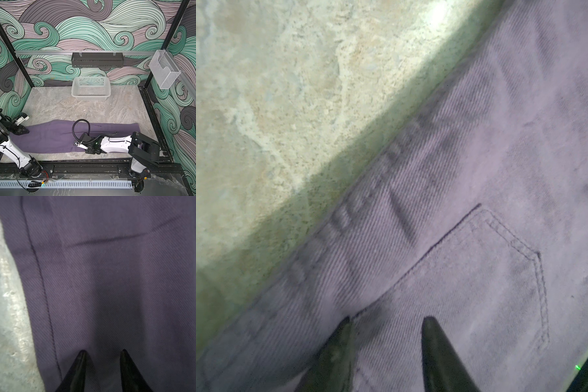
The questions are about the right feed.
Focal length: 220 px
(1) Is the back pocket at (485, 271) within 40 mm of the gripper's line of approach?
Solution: No
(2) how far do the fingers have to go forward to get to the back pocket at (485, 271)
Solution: 0.033 m from the fingertips.
